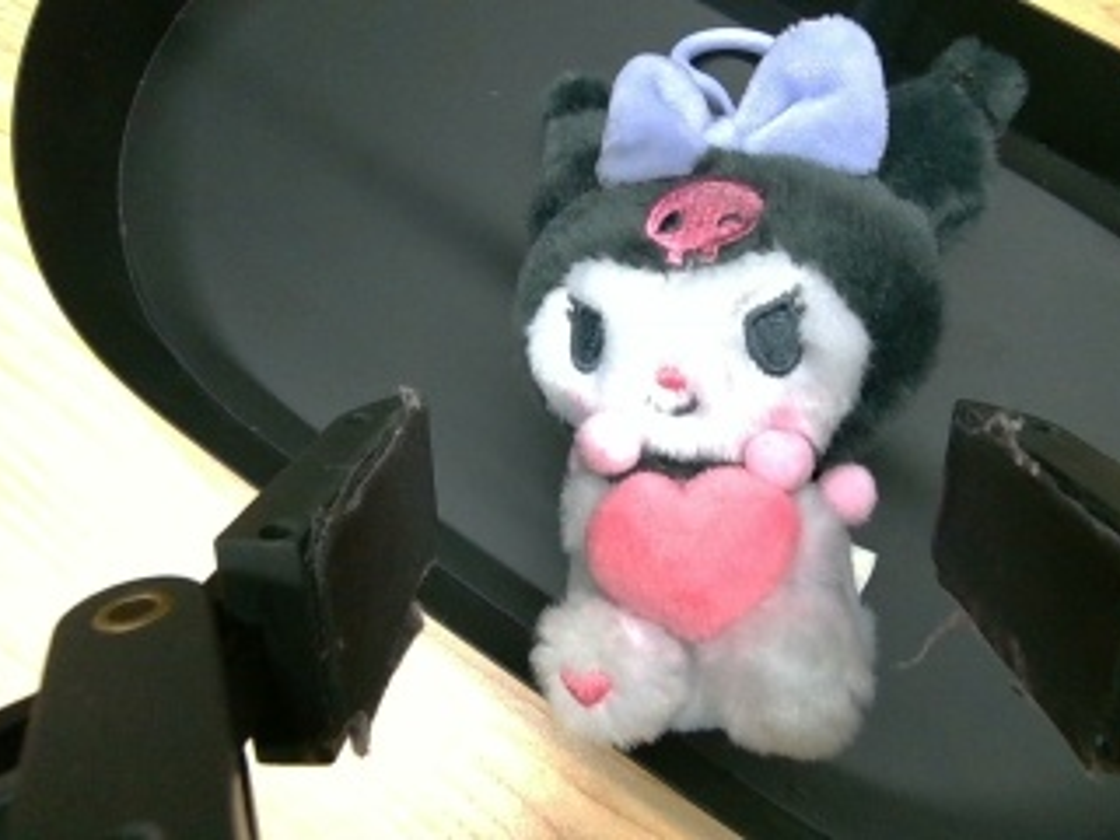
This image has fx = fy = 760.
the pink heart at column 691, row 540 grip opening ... 28 mm
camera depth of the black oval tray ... 180 mm
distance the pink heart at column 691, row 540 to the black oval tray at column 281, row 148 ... 141 mm
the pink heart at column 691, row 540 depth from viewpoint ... 110 mm
